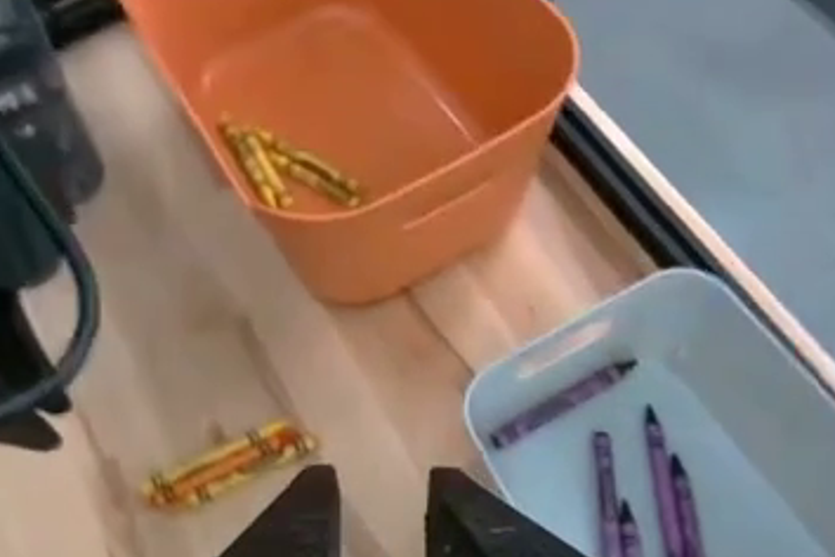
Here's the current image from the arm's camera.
Horizontal alignment with the purple crayon located at <593, 385> requires moving which way, left or right? Right.
From the tips of the fingers, how far forward along the approach axis is the purple crayon located at <593, 385>? Answer in inches. A rough figure will do. 12 inches.
